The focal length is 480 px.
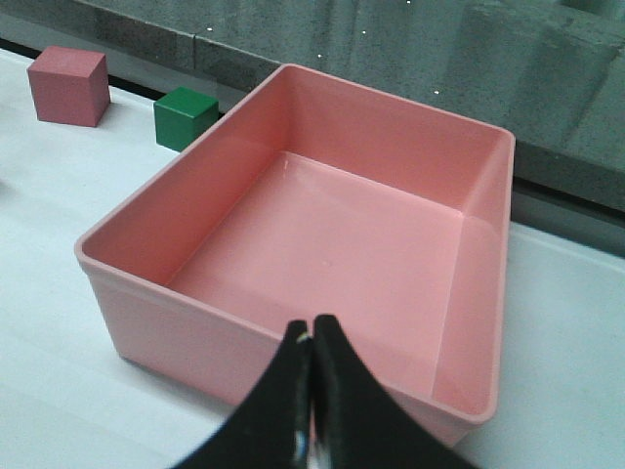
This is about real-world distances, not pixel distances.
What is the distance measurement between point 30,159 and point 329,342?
1.547ft

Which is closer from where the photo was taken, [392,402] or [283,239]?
[392,402]

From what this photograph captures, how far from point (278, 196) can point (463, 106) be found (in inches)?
8.50

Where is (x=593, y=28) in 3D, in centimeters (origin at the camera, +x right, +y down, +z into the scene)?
(49.3, -33.8, 84.2)

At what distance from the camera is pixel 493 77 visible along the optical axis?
587 mm

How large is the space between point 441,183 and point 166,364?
13.02 inches

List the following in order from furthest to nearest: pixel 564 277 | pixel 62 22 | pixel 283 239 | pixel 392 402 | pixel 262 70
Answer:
1. pixel 62 22
2. pixel 262 70
3. pixel 564 277
4. pixel 283 239
5. pixel 392 402

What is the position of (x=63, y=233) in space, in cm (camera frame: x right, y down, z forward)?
(-20.6, 0.8, 40.7)

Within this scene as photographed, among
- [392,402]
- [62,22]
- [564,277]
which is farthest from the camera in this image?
[62,22]

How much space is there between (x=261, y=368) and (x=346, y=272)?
0.554 ft

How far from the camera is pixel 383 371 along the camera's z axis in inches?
13.82

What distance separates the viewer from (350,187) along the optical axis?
0.517m

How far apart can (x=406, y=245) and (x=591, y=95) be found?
0.340 metres

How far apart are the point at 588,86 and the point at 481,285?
0.426 m

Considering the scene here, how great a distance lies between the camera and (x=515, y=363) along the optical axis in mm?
383

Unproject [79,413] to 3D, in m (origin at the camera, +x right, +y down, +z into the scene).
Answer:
(-0.140, 0.116, 0.296)

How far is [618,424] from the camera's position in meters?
0.358

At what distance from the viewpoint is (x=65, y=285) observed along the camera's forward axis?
0.367 m

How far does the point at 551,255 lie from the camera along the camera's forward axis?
0.495 meters

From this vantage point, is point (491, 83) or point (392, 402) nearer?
point (392, 402)

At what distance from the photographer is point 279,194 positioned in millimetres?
486

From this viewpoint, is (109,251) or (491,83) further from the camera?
(491,83)

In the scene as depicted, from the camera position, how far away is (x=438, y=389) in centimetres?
33.4
